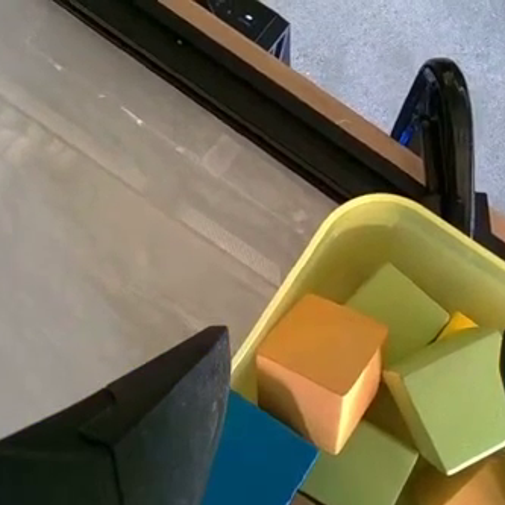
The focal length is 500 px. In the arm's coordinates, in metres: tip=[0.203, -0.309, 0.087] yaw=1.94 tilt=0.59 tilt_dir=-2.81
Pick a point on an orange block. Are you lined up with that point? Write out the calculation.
Orange block: at (319, 369)
Where the gripper would land: (349, 364)
Offset right in the image ≈ -0.008 m
Offset up in the image ≈ -0.001 m
Image right, in the arm's axes = (cos(yaw), sin(yaw)) = (cos(1.94), sin(1.94)) = (-0.361, 0.933)
Image up, in the arm's axes = (-sin(yaw), cos(yaw)) = (-0.933, -0.361)
Move = offset right × image right + offset up × image up = -0.008 × (-0.361, 0.933) + (-0.001) × (-0.933, -0.361) = (0.004, -0.007) m
Target = tip + move = (0.203, -0.309) + (0.004, -0.007) = (0.207, -0.316) m
Distance to move = √(0.004² + (-0.007)²) = 0.008 m
Lined up (within 0.02 m)? 0.008 < 0.02, so yes
